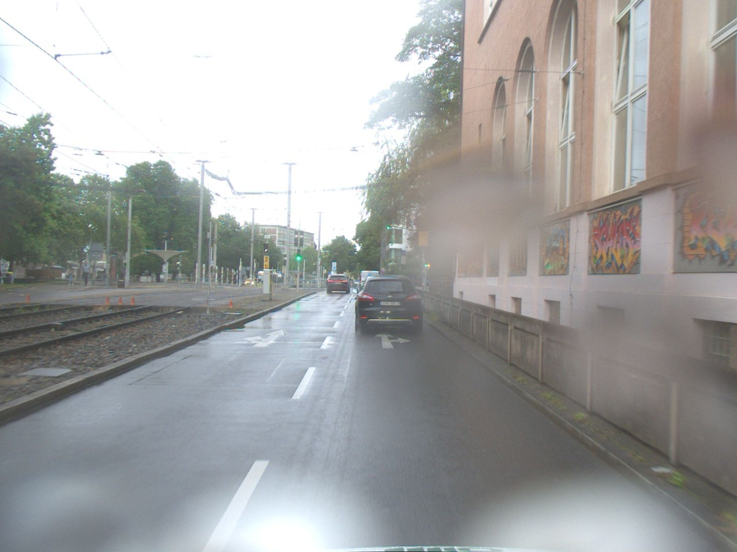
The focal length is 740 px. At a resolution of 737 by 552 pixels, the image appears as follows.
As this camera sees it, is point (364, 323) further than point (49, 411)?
Yes

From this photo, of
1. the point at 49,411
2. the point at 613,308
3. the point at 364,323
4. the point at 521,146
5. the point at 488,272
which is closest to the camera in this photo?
the point at 49,411

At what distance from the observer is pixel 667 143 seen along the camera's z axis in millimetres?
10912

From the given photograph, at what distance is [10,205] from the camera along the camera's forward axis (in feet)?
176

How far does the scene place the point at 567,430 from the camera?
7228mm

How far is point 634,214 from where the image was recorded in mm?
12390

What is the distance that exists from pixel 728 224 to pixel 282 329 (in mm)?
13112

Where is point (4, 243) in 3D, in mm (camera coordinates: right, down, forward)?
(-26294, -2239, 55180)

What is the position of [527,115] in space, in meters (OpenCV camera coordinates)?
(4.97, -4.79, 23.07)

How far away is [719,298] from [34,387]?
8.50 m

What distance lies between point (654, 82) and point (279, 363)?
24.6 feet

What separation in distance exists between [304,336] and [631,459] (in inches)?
476

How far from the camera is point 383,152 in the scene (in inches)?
2221

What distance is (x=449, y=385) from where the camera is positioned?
33.3 feet

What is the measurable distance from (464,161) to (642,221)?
76.8 ft

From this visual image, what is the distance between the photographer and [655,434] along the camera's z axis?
19.6 ft

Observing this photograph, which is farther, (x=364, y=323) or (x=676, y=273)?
(x=364, y=323)

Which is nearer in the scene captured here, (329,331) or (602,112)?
(602,112)

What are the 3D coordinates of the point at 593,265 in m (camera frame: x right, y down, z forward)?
(4.52, -0.20, 14.77)

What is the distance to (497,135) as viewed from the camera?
27289 millimetres

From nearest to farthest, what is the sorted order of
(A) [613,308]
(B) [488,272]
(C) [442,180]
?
(A) [613,308], (B) [488,272], (C) [442,180]

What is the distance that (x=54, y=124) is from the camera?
63352 mm

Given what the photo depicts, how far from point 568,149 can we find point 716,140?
8.56 metres
